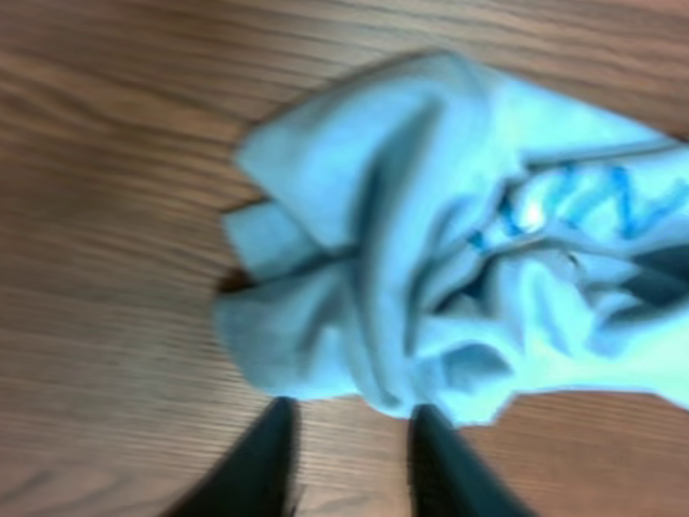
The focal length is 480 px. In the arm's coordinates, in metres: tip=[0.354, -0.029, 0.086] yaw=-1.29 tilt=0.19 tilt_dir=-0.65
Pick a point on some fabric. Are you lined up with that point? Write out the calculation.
Fabric: pixel (499, 246)
Where the gripper would land: (319, 268)
Gap right in the picture: about 0.060 m
Gap up in the picture: about 0.011 m
Picture right, in the arm's axes = (cos(yaw), sin(yaw)) = (cos(-1.29), sin(-1.29)) = (0.277, -0.961)
Picture up, in the arm's axes = (-sin(yaw), cos(yaw)) = (0.961, 0.277)
Move = gap right * picture right + gap up * picture up = 0.060 * (0.277, -0.961) + 0.011 * (0.961, 0.277) = (0.027, -0.055) m
Target = tip + move = (0.354, -0.029) + (0.027, -0.055) = (0.381, -0.084) m
Length of the move = sqrt(0.027^2 + (-0.055)^2) = 0.061 m
Lined up (within 0.02 m)? 0.061 >= 0.02, so no
